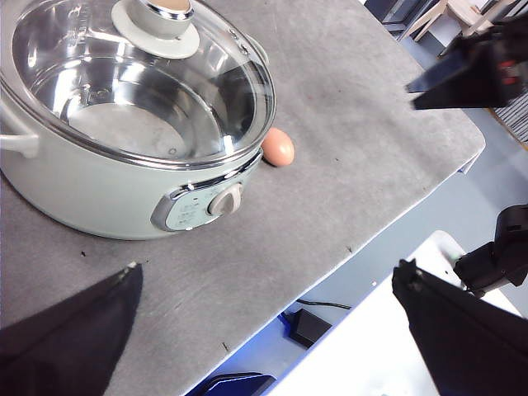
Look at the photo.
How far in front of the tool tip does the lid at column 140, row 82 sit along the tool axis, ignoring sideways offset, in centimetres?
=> 34.3
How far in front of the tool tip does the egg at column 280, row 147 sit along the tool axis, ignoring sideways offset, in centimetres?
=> 39.3
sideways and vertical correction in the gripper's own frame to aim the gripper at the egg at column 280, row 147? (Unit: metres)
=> 0.014 to the right; 0.043 down
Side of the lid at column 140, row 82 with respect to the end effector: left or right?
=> left
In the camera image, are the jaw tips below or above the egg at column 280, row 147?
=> below
